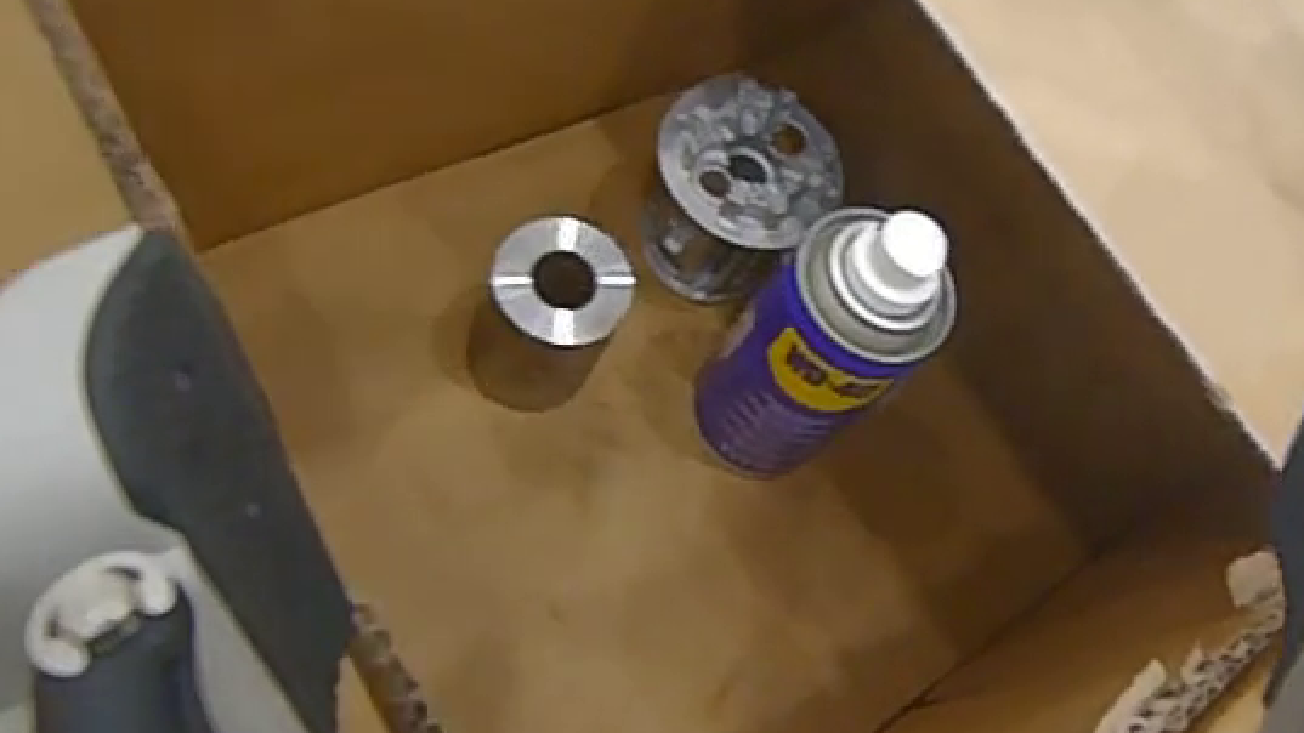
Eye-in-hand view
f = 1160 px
- I'd like the distance from the camera to the blue spray can.
- In this image, the depth of the blue spray can is roughly 11.6 inches.
- How wide should I open the fingers to get around the blue spray can?
- A gripper closing on the blue spray can needs an opening of about 1.6 inches.
